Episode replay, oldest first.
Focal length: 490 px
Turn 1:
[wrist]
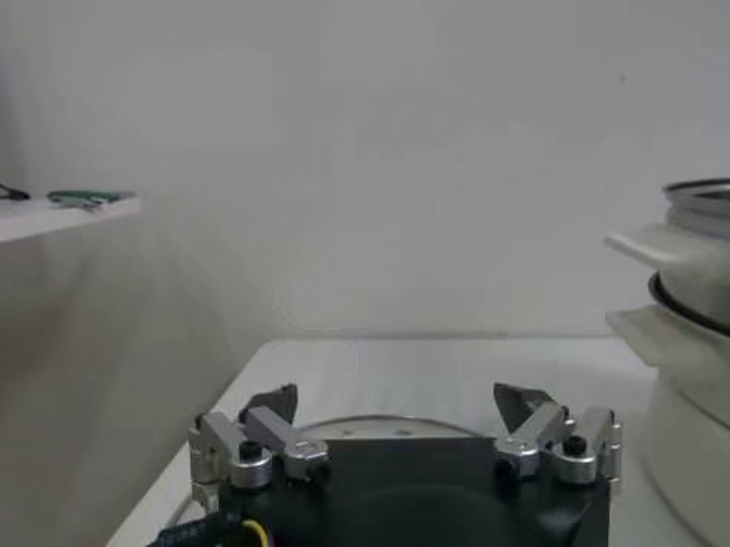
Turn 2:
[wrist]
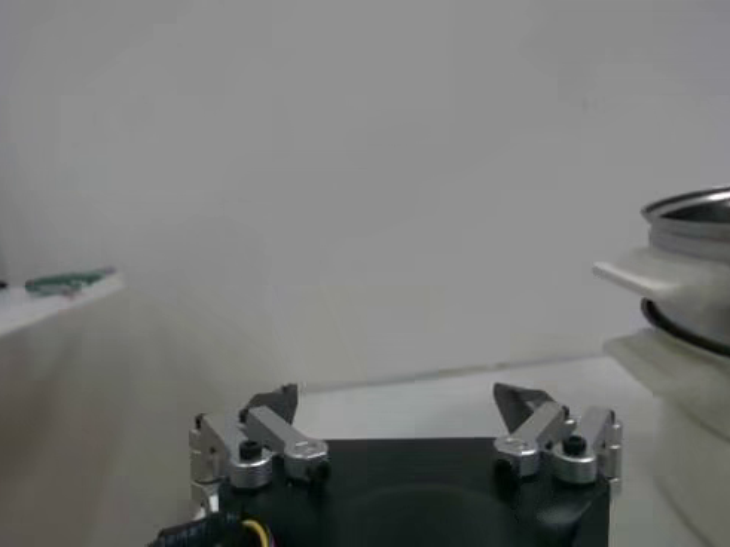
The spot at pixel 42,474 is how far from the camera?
724 millimeters
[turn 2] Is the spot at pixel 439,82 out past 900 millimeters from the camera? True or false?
false
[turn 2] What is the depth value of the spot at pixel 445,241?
630 millimeters
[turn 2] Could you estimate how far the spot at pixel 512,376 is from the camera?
617 millimeters
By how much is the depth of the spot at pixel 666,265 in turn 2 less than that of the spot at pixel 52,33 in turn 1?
356 millimeters
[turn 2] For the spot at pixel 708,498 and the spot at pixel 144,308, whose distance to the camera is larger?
the spot at pixel 144,308
